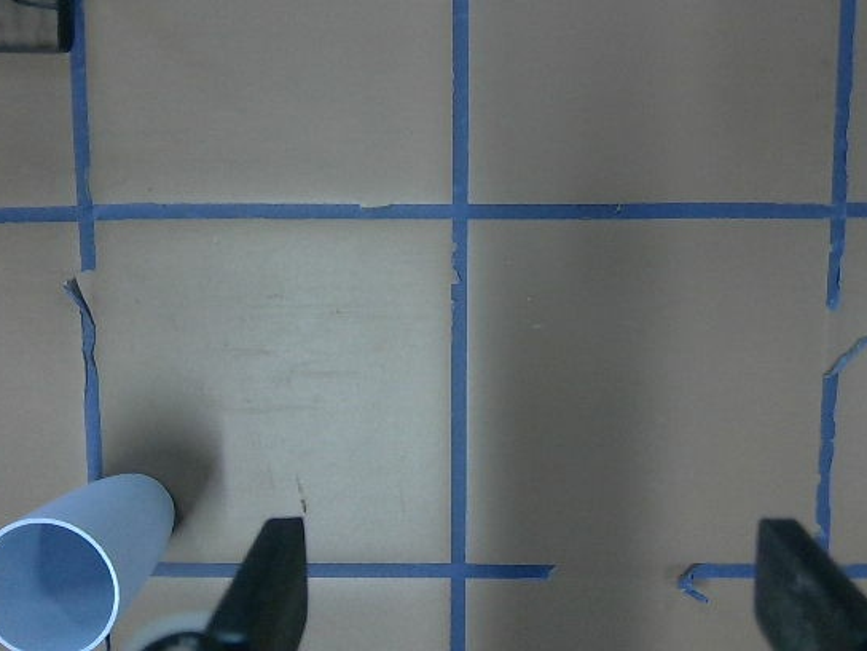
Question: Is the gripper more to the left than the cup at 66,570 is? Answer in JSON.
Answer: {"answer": false}

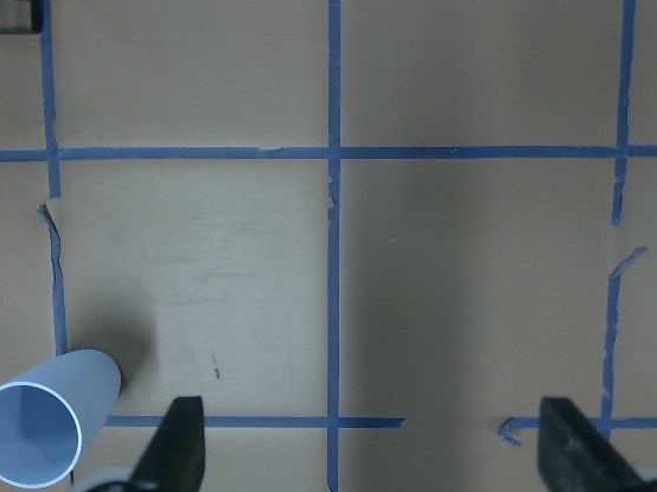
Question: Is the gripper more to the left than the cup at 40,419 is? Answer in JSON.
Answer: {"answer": false}

